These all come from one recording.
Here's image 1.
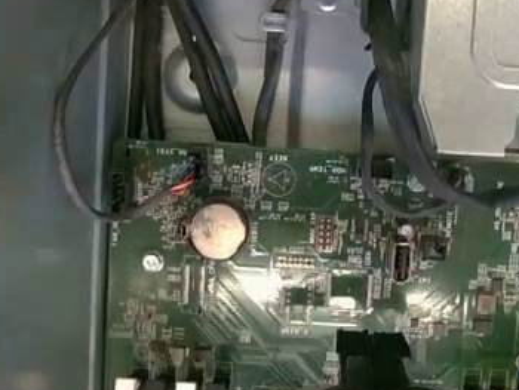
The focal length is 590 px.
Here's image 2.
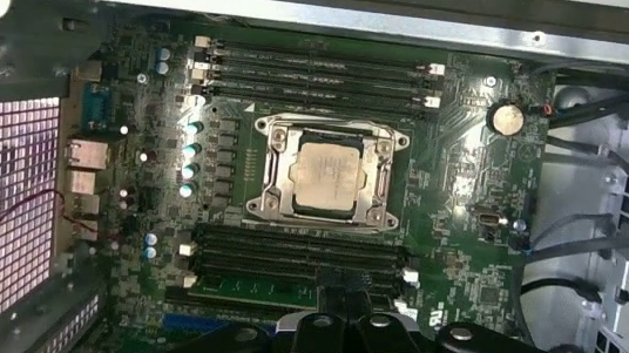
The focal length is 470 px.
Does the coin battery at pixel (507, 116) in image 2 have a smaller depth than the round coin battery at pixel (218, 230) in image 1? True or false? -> False
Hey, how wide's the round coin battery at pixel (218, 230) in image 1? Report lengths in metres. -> 0.023
